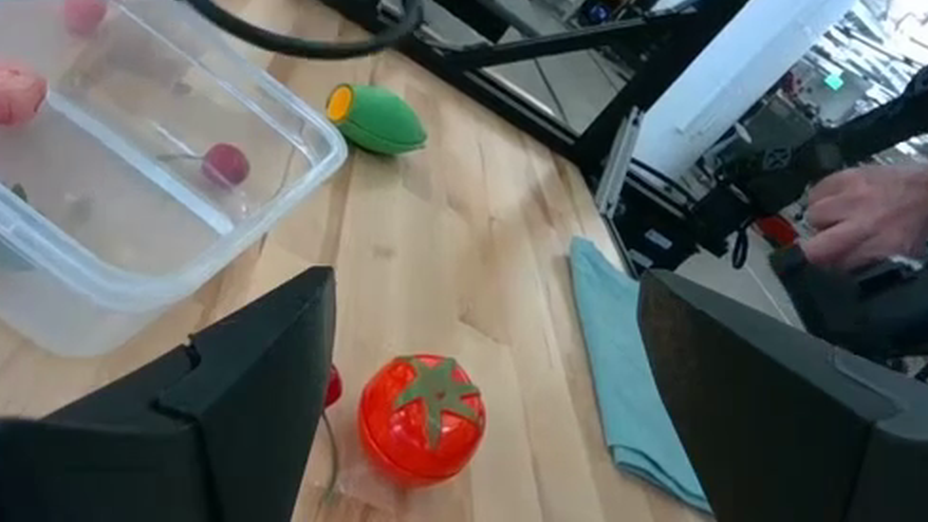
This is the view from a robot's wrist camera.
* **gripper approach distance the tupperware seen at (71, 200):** 16.9 cm.
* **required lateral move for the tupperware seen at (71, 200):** Left.
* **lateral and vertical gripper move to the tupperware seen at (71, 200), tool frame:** 18.0 cm to the left, then 4.8 cm down.
